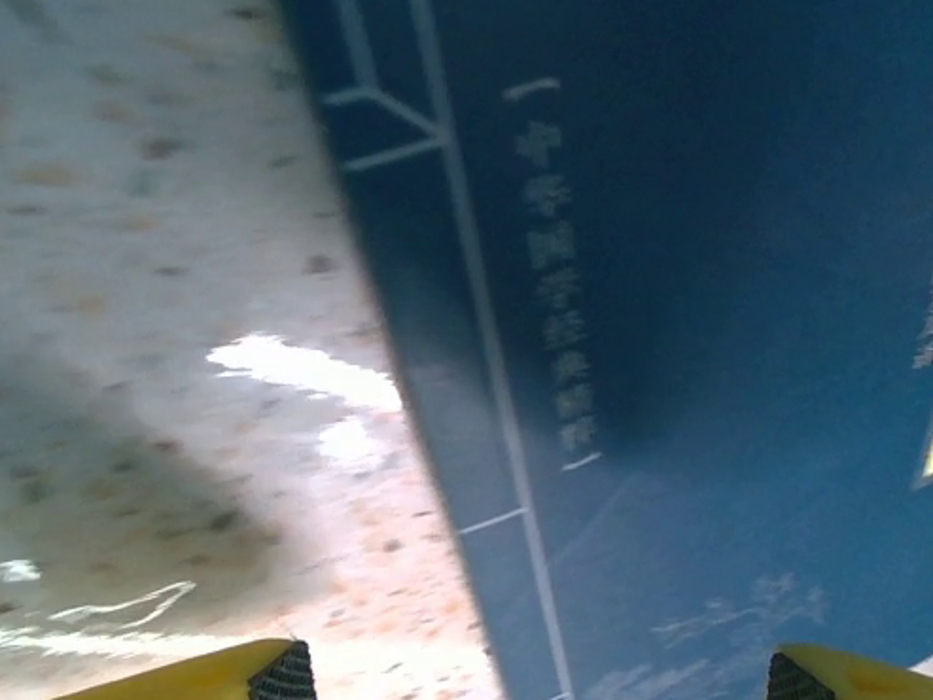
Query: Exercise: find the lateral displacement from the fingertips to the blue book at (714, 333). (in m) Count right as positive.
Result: 0.024
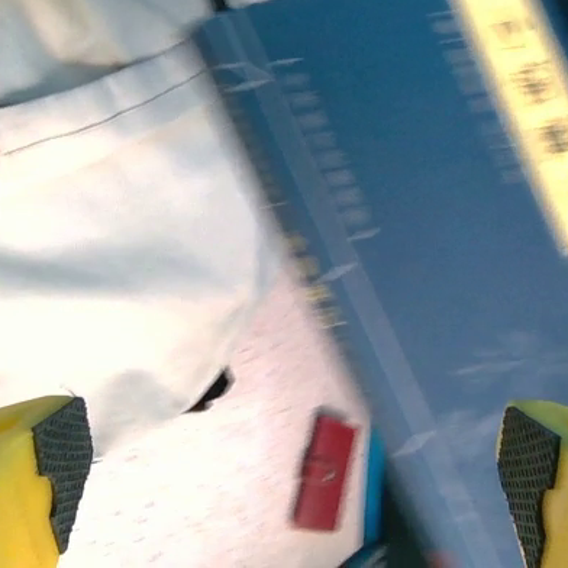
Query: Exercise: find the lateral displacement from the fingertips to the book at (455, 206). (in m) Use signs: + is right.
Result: 0.045
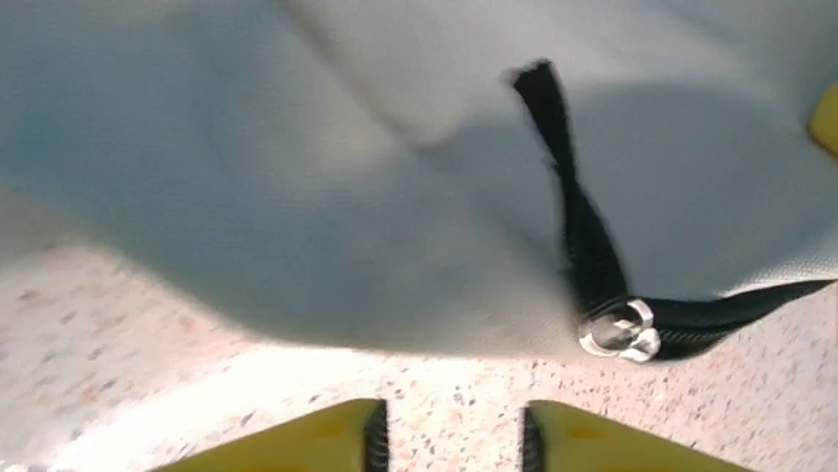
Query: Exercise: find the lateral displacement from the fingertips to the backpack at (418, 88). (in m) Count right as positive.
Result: -0.010
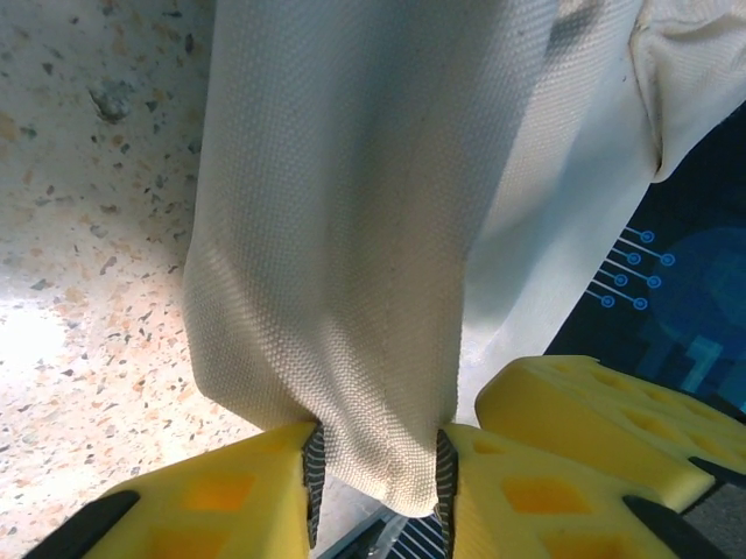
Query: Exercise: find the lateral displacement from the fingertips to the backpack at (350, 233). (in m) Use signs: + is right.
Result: -0.006
